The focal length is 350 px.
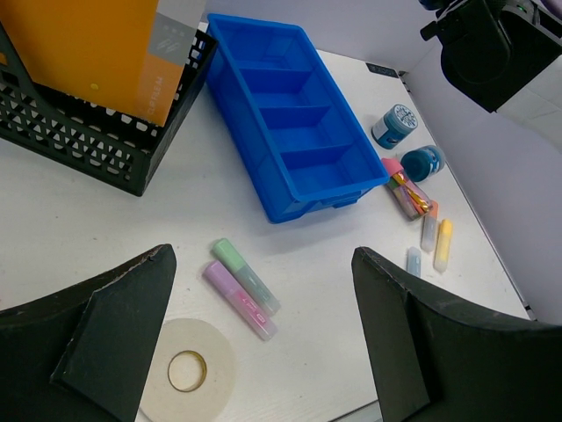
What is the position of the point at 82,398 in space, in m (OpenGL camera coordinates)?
(-0.046, -0.044, -0.082)

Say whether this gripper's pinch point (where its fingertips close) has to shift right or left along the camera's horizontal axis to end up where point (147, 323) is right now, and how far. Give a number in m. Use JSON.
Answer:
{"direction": "left", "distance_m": 0.039}

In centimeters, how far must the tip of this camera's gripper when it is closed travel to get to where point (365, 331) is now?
5.2

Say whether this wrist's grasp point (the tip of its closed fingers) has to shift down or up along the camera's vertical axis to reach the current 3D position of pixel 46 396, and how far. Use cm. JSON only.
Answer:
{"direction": "down", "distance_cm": 2.1}

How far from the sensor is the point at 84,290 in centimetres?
9.3

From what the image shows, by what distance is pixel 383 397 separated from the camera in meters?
0.107

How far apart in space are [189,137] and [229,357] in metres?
0.315

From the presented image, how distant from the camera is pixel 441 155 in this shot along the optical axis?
70.0cm

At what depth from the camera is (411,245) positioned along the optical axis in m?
0.628

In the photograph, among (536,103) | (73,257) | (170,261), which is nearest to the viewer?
(170,261)

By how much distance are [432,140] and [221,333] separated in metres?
0.701

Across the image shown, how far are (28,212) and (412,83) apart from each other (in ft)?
3.128

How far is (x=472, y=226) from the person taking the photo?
29.33 inches

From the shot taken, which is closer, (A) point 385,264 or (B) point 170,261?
(A) point 385,264

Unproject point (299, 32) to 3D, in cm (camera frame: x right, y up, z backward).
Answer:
(4.7, 33.3, -63.0)

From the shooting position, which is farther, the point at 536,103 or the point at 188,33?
the point at 188,33

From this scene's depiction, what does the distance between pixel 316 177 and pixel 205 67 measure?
0.813 ft

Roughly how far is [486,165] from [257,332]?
69.3cm

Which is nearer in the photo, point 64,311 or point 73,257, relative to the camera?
point 64,311

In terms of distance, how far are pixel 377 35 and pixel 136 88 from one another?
67.6 centimetres

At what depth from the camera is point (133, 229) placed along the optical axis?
419 mm

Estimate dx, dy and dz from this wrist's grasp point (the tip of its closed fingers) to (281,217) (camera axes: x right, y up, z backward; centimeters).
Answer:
(1.6, 1.2, -35.0)

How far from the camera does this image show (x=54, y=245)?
372mm

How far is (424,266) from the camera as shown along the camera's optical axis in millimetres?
619

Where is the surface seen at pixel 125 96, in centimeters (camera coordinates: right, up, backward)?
(-15.4, 12.2, -35.4)

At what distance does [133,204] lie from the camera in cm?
43.3

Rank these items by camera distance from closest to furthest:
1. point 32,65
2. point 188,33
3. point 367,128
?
point 188,33 < point 32,65 < point 367,128
